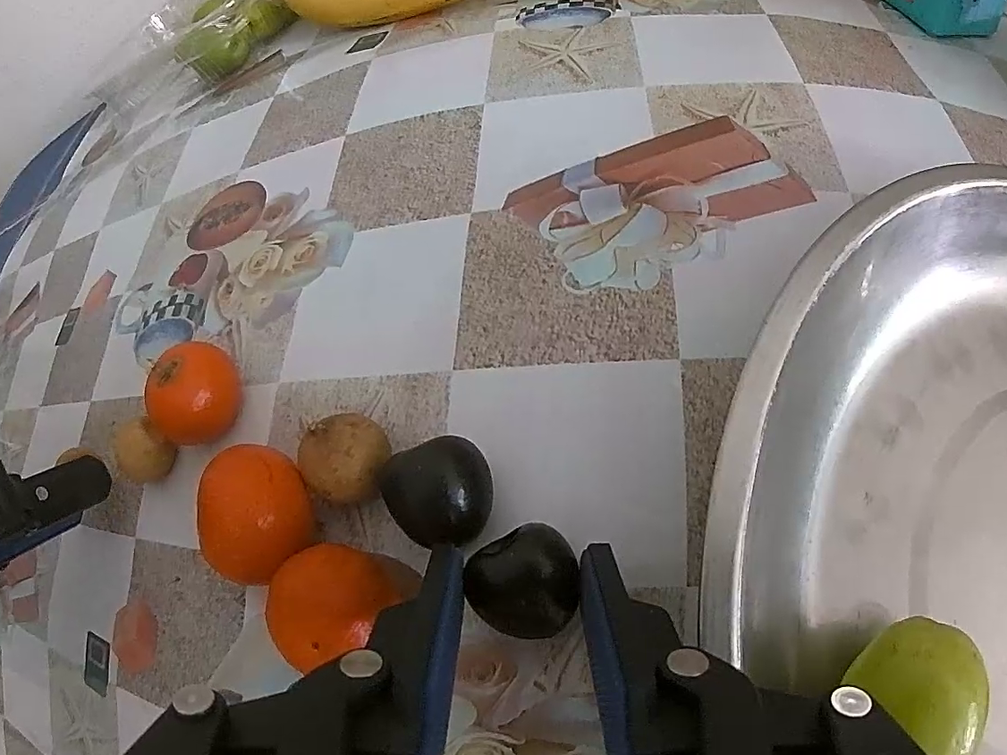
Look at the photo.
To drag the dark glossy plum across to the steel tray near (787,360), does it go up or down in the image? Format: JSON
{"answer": "up"}
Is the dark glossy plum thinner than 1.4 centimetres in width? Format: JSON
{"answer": false}
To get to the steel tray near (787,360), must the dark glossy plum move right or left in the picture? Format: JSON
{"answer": "right"}
